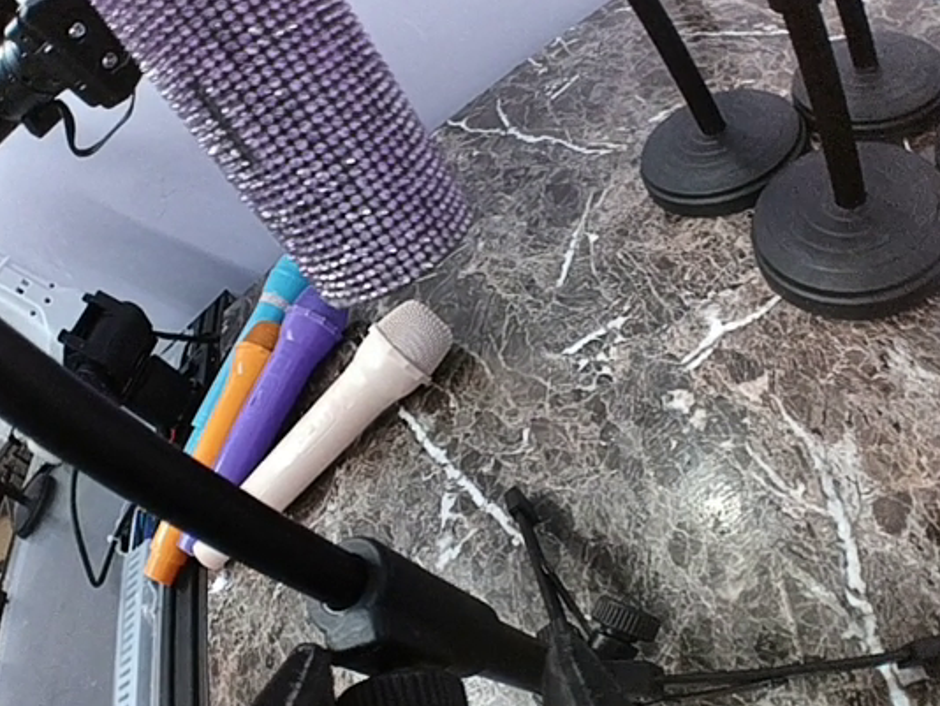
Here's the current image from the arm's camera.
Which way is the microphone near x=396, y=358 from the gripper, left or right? left
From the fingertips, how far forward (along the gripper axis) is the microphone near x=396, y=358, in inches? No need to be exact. about 10 in
